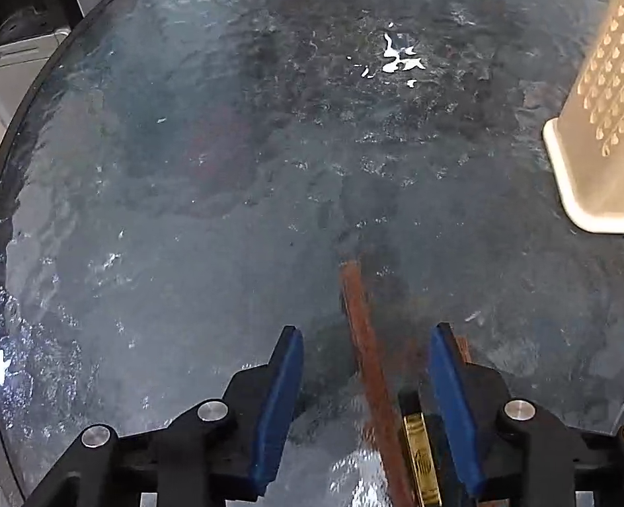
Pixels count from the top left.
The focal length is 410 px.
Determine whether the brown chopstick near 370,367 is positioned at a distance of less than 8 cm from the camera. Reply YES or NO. NO
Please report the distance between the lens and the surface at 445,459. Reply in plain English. Roughly 12.0 cm from the viewpoint.
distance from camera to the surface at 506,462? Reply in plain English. Estimated at 6.1 cm.
